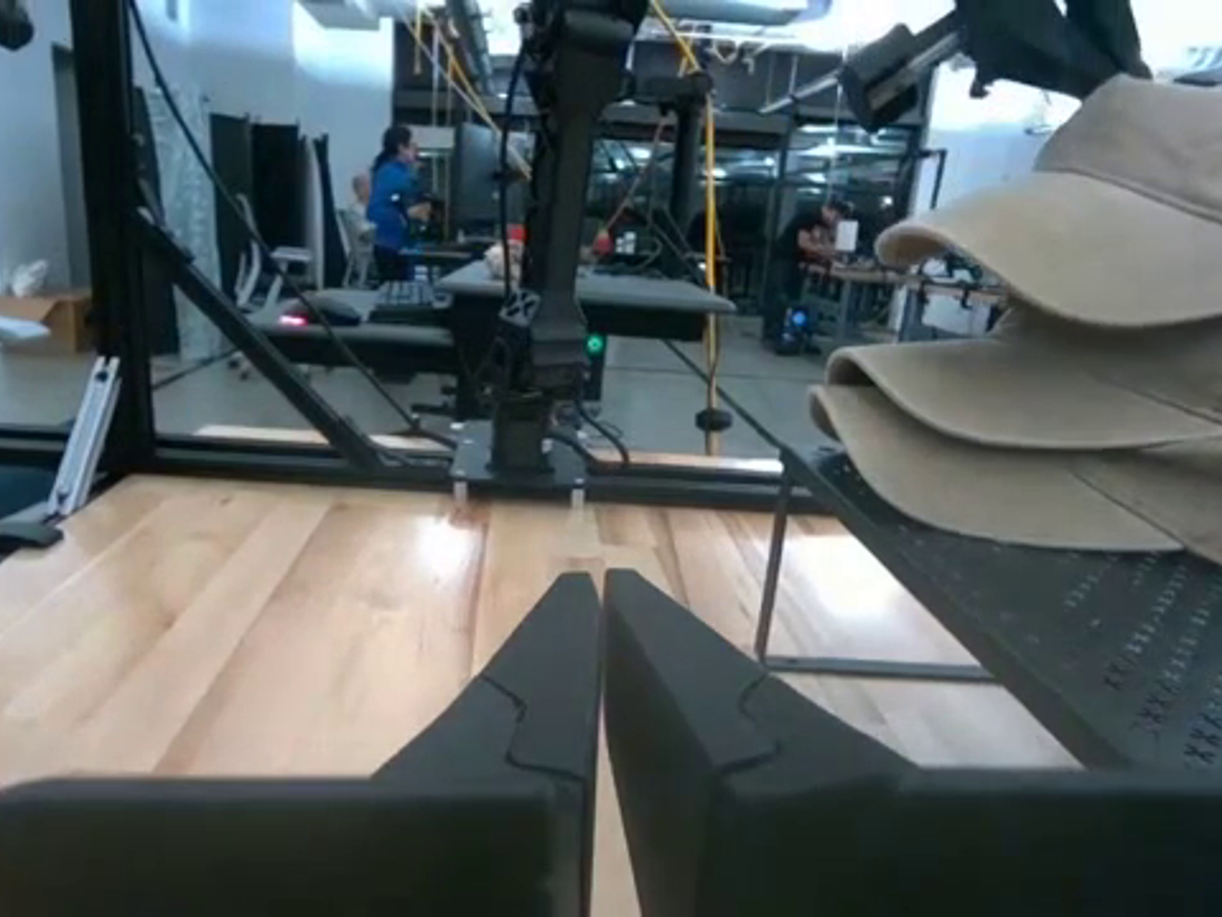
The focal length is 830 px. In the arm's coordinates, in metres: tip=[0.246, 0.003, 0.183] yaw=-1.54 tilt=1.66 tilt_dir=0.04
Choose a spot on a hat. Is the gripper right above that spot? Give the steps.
Hat: pixel (1169, 225)
Where the gripper would land: below the picture
Error right in the picture ≈ 0.251 m
Error up in the picture ≈ 0.252 m
Picture right, in the arm's axes = (cos(yaw), sin(yaw)) = (cos(-1.54), sin(-1.54)) = (0.031, -1.000)
Picture up, in the arm's axes = (-sin(yaw), cos(yaw)) = (1.000, 0.031)
Move = error right × picture right + error up × picture up = 0.251 × (0.031, -1.000) + 0.252 × (1.000, 0.031) = (0.260, -0.243) m
New position = tip + move = (0.246, 0.003) + (0.260, -0.243) = (0.506, -0.240) m
Distance to move = √(0.260² + (-0.243)²) = 0.356 m
Lined up (within 0.02 m)? 0.356 ≥ 0.02, so no
